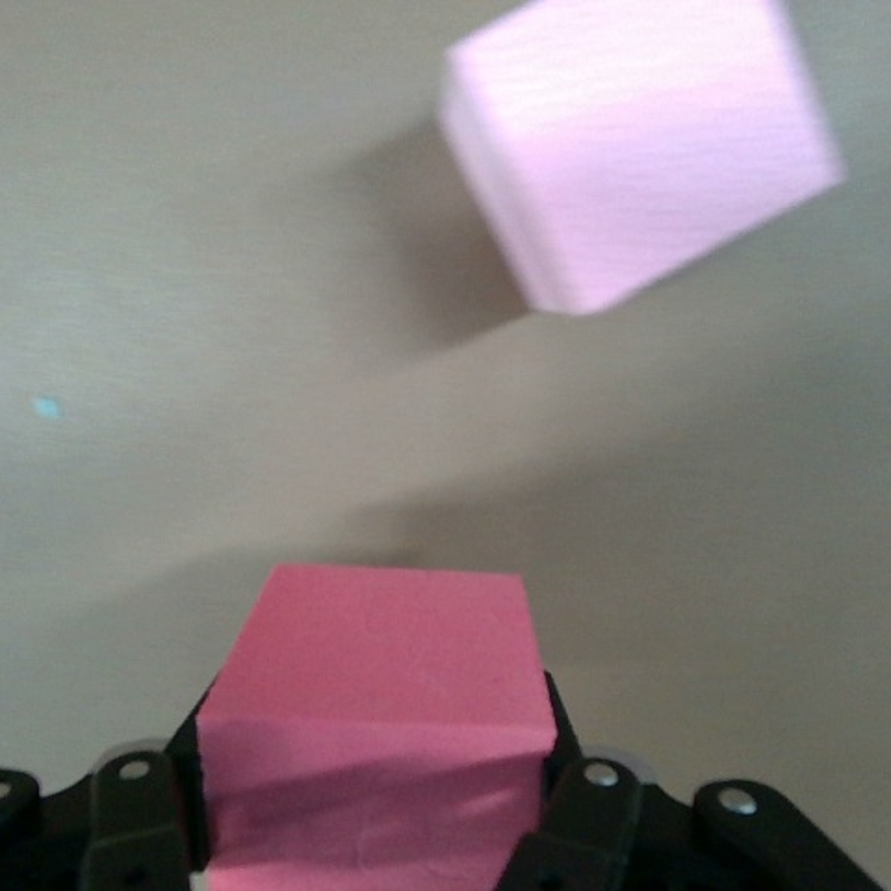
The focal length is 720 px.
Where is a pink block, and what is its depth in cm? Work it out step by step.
Position in the image: (377, 732)
Opposite edges: (199, 728), (554, 728)
Size in the image = 554 − 199 = 355 px
Physical size ≈ 5.9 cm
Depth = focal length × physical size / size in the image = 720 × 5.9 / 355 = 12.0 cm
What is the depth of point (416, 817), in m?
0.123
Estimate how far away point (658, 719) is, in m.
0.245
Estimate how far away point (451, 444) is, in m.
0.221
